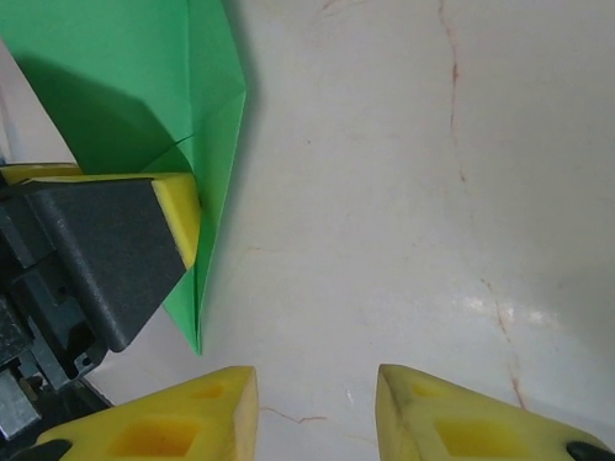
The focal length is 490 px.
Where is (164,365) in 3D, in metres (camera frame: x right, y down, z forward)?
(-0.081, 0.076, 0.275)

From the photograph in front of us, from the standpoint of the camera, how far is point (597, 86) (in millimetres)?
85

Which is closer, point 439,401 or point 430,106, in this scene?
point 439,401

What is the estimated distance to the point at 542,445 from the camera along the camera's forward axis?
0.208 ft

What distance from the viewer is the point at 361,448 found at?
0.524 ft

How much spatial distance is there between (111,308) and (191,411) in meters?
0.093

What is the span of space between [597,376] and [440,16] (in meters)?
0.082

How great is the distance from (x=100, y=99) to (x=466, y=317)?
13.9 cm

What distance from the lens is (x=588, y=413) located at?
100mm

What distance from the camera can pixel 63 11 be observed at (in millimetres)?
152

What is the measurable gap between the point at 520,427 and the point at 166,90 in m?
0.157

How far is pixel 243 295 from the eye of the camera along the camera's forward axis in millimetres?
193

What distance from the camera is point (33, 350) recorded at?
14.5 centimetres

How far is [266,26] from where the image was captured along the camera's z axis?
147 millimetres

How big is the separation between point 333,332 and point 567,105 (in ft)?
0.317

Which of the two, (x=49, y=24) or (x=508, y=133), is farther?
(x=49, y=24)

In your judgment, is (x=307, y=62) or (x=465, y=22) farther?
(x=307, y=62)

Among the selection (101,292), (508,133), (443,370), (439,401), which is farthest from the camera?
(101,292)

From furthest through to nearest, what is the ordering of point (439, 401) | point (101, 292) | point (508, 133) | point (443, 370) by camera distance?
1. point (101, 292)
2. point (443, 370)
3. point (508, 133)
4. point (439, 401)

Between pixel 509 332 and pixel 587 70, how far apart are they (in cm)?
5.7

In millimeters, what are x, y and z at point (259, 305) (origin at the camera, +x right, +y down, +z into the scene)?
(-18, 28, 186)

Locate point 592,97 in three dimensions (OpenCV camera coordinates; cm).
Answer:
(5.2, -2.4, 8.6)

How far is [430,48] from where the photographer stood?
10.8 centimetres
